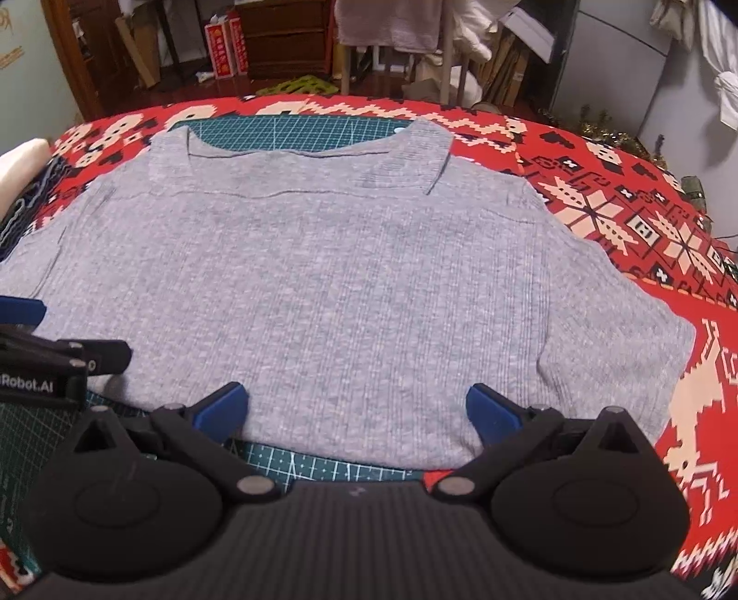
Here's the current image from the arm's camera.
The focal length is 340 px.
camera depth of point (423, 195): 22.2 cm
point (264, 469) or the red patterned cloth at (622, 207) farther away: the red patterned cloth at (622, 207)
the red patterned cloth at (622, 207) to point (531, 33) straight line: 140.2 cm
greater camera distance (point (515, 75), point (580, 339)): point (515, 75)
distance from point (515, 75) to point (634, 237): 151.9 cm
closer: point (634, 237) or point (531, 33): point (634, 237)
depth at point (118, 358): 15.2 cm
